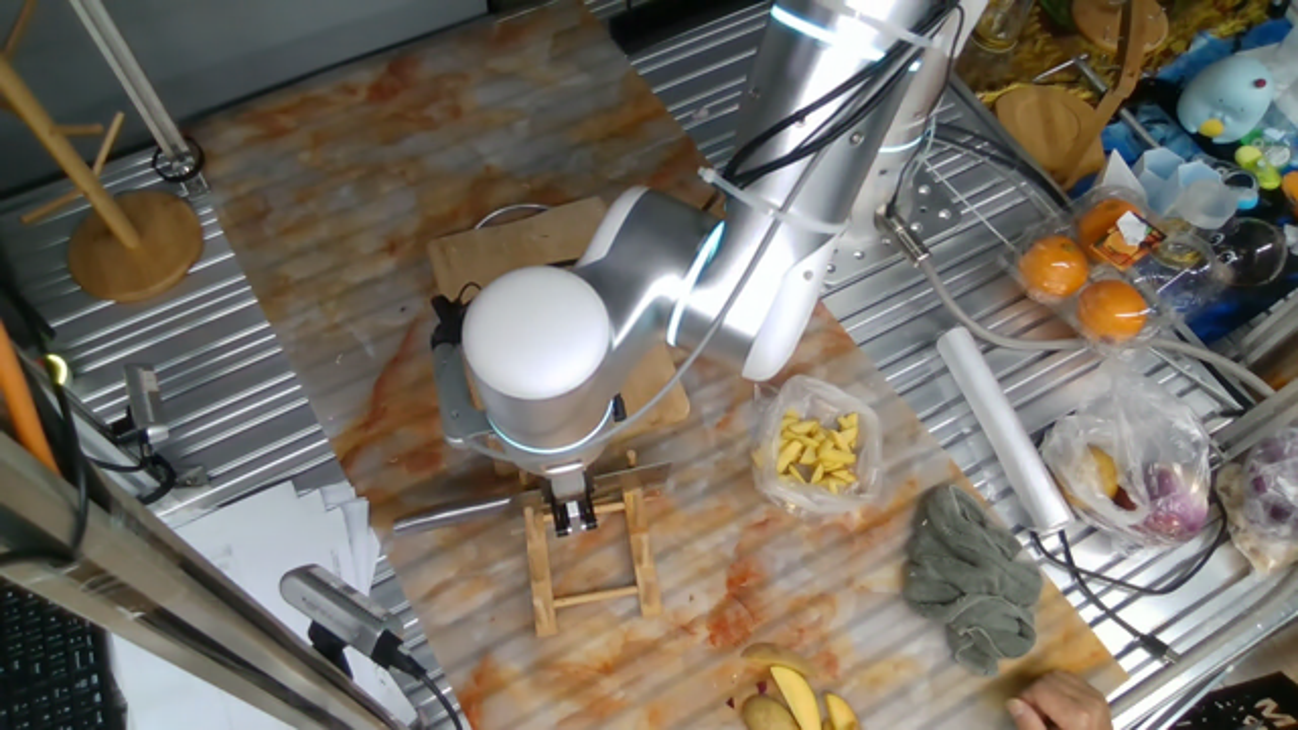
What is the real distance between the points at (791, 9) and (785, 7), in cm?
0.7
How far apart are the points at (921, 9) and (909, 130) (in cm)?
52.4
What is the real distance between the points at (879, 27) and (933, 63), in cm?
46.1
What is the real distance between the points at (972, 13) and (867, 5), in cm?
41.3
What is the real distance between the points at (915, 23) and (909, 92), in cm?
46.8
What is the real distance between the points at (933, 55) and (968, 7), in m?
0.077
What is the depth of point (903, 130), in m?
1.056
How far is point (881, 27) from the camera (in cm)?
55.4
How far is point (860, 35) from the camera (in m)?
0.555
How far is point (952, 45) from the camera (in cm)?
94.9
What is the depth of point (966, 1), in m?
0.882
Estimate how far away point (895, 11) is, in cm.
55.0
